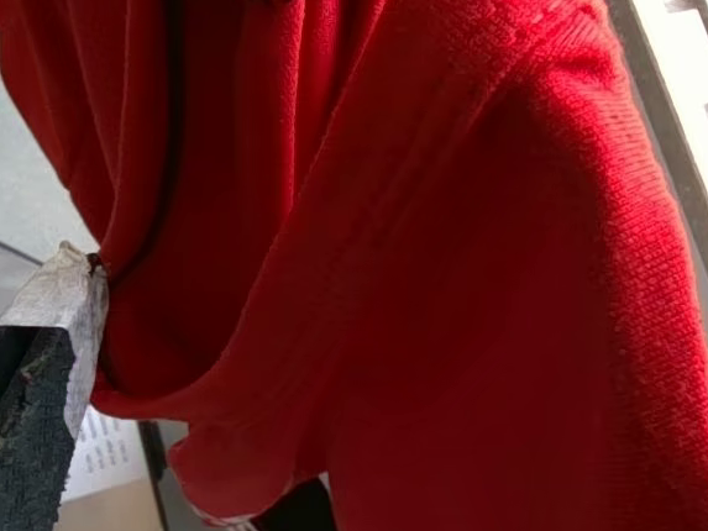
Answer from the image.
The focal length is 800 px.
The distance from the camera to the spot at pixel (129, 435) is sixty-nine centimetres.
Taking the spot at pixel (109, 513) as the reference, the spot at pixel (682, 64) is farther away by twenty-one centimetres.
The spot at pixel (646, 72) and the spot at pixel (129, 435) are sixty-six centimetres apart.
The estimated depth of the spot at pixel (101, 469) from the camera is sixty-eight centimetres.
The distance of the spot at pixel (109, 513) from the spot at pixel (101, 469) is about four centimetres.
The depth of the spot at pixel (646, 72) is eighty-eight centimetres.
